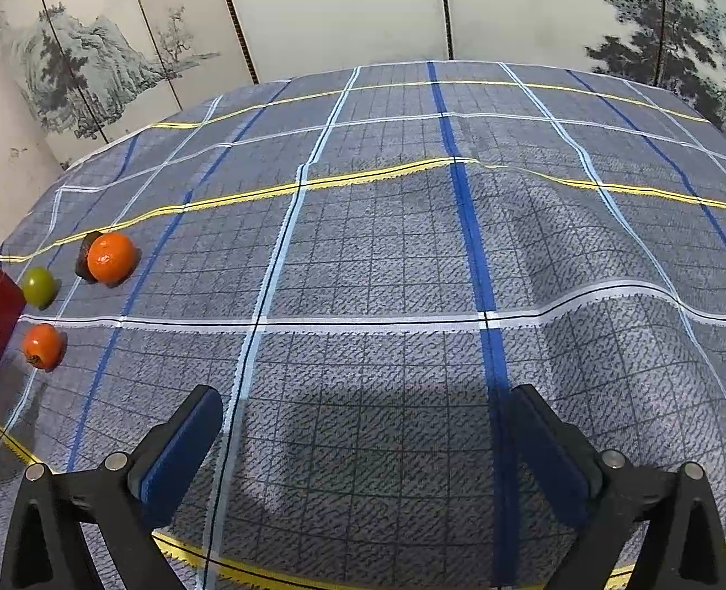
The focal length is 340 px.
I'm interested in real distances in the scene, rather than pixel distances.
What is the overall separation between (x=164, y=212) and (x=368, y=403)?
23.8cm

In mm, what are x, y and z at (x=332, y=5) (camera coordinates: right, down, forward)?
(-70, -645, 552)

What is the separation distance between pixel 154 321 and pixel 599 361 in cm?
21.6

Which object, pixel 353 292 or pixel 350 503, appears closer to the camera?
pixel 350 503

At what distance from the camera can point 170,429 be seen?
2.93 inches

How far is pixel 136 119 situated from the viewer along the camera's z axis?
1.016 metres

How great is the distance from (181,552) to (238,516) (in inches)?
1.32

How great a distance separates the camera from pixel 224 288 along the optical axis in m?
0.174

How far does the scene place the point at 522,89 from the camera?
11.58 inches

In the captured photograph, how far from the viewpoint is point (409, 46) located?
618mm

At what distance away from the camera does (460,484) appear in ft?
0.321

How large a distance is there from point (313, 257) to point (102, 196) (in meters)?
0.356

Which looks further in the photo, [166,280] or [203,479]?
[166,280]

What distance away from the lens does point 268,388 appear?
0.133 m

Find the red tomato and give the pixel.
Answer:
[42,346]

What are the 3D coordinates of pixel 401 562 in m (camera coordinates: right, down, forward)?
(0.012, 0.087, 0.084)

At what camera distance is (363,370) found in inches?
5.16

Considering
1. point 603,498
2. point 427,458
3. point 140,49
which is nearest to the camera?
point 603,498
